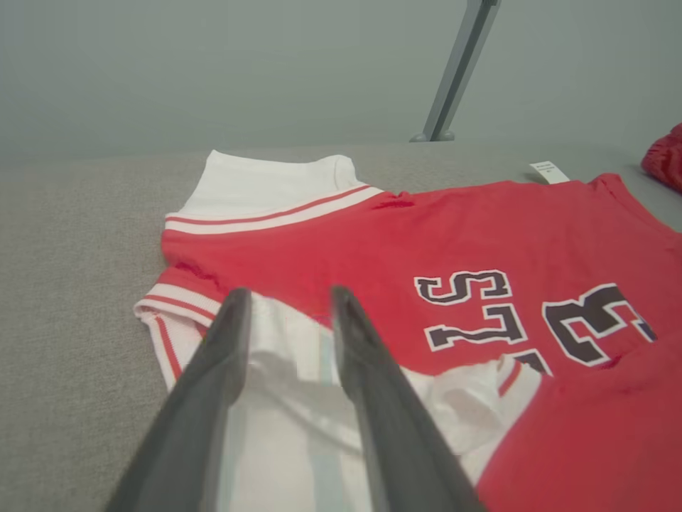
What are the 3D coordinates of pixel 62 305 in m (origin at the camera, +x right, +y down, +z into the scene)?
(-0.141, 0.025, 0.158)

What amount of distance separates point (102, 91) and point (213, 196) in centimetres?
39.1

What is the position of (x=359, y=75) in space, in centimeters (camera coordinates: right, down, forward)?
(3.1, -30.9, 61.9)

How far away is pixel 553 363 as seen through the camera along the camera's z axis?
18.6cm

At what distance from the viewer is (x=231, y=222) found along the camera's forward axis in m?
0.221

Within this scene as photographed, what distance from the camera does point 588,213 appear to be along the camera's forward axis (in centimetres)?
30.8

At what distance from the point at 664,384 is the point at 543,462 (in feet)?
0.335

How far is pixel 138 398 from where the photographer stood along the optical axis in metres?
0.135

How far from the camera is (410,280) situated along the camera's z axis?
0.693 feet

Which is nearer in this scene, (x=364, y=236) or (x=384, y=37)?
(x=364, y=236)

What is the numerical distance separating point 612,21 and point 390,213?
2.685ft

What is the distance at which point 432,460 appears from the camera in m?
0.062

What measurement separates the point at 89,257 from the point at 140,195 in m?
0.071

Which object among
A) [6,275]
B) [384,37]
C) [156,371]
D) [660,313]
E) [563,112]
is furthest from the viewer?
[563,112]

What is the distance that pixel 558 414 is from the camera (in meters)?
0.164

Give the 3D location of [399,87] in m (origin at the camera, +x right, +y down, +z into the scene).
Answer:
(0.105, -0.307, 0.665)

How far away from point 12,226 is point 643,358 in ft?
1.253

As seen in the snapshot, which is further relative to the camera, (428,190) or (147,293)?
(428,190)

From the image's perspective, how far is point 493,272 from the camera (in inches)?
9.13

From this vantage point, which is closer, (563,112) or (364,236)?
(364,236)

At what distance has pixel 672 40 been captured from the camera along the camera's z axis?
823mm

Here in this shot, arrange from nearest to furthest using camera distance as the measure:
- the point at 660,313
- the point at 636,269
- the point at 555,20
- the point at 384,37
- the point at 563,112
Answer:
the point at 660,313 < the point at 636,269 < the point at 384,37 < the point at 555,20 < the point at 563,112

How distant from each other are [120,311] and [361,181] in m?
0.212
